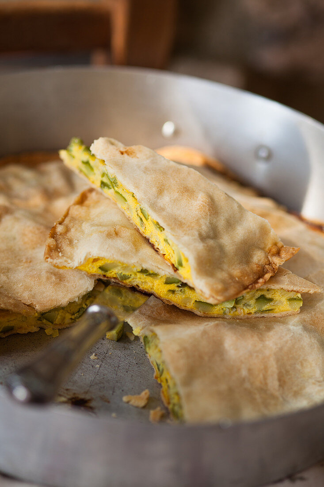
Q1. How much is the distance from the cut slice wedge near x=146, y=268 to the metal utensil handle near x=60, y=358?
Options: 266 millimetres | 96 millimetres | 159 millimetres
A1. 96 millimetres

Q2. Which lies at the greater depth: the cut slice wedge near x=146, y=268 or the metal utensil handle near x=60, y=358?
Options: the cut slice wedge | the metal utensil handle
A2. the cut slice wedge

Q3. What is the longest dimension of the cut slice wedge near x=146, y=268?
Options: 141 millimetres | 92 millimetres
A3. 141 millimetres

